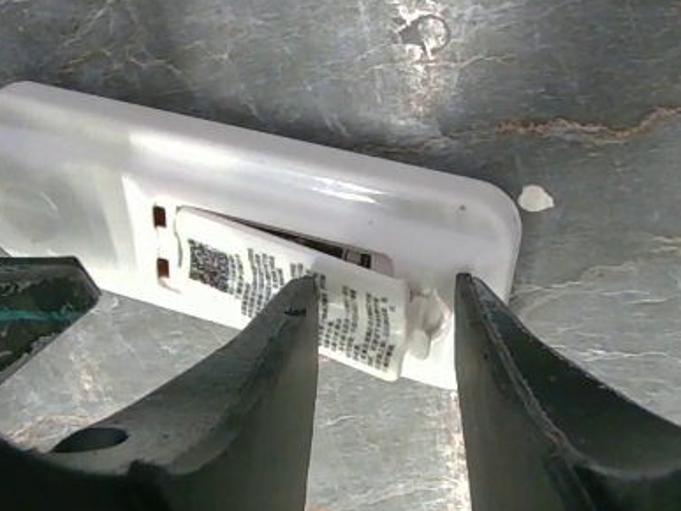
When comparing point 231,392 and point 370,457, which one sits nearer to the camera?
point 231,392

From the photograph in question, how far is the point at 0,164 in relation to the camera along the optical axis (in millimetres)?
187

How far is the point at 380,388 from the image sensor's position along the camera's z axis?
20.2 centimetres

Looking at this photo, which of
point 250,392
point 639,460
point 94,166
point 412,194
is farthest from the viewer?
point 94,166

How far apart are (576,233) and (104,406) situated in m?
0.163

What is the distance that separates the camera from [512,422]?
0.262 ft

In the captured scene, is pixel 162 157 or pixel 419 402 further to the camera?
pixel 419 402

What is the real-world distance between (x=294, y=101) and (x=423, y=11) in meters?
0.037

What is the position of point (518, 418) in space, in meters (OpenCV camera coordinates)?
(0.019, 0.017, 0.081)

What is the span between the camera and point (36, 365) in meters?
0.254

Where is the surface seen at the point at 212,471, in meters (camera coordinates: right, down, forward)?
(-0.010, 0.018, 0.064)

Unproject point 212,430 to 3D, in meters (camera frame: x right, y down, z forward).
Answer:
(-0.013, 0.017, 0.079)

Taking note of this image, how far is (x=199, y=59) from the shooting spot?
0.173 m

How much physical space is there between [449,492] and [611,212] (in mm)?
98

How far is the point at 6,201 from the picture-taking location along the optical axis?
19.3 centimetres

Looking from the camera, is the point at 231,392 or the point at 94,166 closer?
the point at 231,392

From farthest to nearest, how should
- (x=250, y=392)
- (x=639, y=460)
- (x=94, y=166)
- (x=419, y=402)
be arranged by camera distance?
(x=419, y=402), (x=94, y=166), (x=250, y=392), (x=639, y=460)

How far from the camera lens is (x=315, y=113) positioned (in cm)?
16.8

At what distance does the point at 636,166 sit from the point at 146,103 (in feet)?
0.372

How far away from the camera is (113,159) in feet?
0.561

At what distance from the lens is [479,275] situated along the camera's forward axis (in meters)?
0.151

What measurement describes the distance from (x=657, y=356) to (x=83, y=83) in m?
0.150
